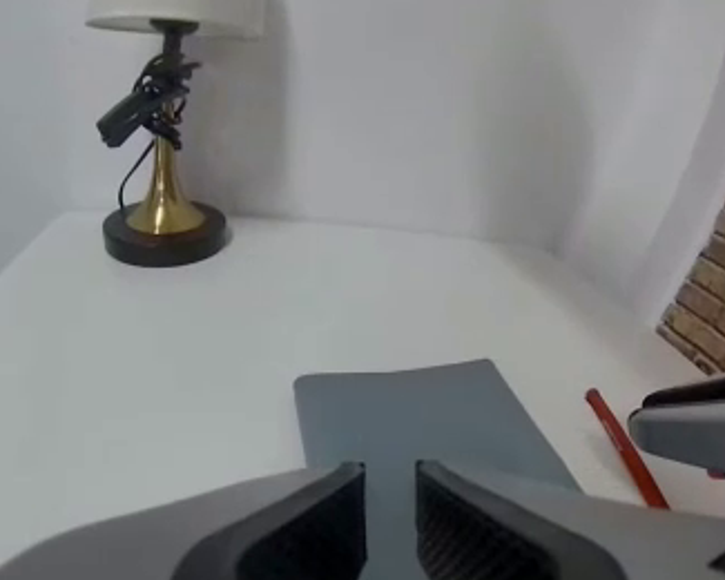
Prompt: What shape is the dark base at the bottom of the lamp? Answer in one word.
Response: Round

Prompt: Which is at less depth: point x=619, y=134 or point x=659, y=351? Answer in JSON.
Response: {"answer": "point x=659, y=351"}

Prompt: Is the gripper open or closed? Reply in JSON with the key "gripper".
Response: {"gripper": "open"}

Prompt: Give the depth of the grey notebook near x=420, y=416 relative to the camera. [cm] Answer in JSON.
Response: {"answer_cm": 20.0}

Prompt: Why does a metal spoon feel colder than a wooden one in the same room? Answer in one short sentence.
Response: Metal conducts heat away from your hand faster than wood does.

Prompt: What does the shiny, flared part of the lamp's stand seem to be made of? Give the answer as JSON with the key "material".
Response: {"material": "brass-coloured metal"}

